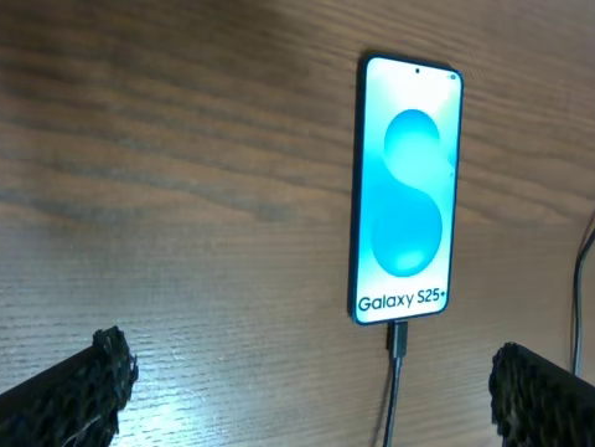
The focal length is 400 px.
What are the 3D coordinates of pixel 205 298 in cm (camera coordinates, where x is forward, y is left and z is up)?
(20.7, 4.7, -3.8)

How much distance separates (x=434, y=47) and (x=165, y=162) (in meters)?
0.181

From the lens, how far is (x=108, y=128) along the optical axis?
180 mm

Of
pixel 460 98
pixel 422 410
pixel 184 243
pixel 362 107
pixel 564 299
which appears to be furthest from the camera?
pixel 564 299

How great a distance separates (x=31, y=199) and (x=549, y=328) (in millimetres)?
382

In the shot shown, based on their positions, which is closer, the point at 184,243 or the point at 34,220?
the point at 34,220

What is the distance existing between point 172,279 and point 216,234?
0.100 feet

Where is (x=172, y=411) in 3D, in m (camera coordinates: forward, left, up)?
(0.206, 0.063, -0.096)

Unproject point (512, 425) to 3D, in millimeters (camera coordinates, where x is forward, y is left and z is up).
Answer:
(90, -50, -46)

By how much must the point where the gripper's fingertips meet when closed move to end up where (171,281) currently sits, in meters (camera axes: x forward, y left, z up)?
(0.103, 0.064, 0.006)

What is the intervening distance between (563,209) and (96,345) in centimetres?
35.9

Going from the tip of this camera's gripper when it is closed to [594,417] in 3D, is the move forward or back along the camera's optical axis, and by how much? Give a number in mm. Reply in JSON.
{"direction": "back", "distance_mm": 30}

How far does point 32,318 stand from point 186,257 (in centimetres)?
6.9

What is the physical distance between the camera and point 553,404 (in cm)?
7.6

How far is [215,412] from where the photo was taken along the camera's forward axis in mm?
216

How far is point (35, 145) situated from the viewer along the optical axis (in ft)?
0.556

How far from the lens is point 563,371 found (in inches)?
3.02

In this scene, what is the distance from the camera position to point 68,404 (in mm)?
81

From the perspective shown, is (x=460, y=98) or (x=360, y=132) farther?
(x=460, y=98)

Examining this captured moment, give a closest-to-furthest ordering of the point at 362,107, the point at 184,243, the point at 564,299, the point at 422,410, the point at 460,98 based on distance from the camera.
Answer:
1. the point at 184,243
2. the point at 362,107
3. the point at 460,98
4. the point at 422,410
5. the point at 564,299

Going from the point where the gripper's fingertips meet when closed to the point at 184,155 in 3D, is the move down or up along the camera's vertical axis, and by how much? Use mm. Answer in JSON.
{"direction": "up", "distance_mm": 66}

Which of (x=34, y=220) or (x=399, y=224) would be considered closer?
(x=34, y=220)

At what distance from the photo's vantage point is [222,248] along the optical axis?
0.682 ft

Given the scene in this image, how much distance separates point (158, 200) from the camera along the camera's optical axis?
192 mm

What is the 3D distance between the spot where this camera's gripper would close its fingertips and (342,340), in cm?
15.7

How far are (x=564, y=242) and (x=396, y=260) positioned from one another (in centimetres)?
18.9

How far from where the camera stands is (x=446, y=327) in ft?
0.929
